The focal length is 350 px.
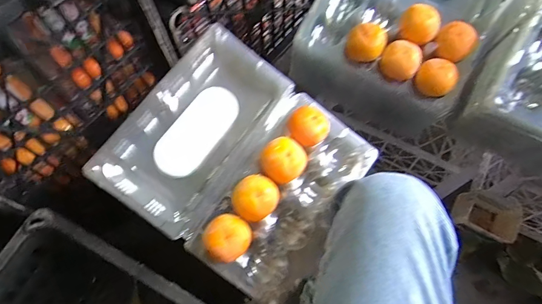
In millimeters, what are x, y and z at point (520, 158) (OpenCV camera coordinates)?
(441, 12, 619)

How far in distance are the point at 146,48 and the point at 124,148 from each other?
8.36 inches

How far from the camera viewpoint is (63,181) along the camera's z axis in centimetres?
57.4

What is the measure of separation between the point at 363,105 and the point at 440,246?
12.29 inches

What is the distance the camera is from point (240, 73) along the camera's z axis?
0.48 metres

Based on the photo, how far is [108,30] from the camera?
1.589ft

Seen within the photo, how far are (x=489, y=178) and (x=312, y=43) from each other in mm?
454

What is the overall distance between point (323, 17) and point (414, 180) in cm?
30.8

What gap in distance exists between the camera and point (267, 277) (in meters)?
0.45

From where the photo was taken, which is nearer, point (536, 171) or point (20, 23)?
point (20, 23)

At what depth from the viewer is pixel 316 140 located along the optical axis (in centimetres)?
45.2

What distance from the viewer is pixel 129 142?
44.7 centimetres

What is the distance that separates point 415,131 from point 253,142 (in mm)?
312

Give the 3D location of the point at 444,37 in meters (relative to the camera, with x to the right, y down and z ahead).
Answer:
(0.254, -0.167, 0.517)

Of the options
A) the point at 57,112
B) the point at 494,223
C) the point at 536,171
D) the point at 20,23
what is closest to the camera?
the point at 20,23

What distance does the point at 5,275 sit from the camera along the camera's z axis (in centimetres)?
45.0

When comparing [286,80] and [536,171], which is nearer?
[286,80]

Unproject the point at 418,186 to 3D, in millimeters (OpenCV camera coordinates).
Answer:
(169, 40, 399)

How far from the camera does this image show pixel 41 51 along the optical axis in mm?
427

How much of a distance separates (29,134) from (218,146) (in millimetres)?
264

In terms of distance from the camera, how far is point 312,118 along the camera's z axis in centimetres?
45.6

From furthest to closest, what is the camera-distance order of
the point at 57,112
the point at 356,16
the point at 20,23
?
1. the point at 356,16
2. the point at 57,112
3. the point at 20,23

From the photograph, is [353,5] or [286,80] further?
[353,5]
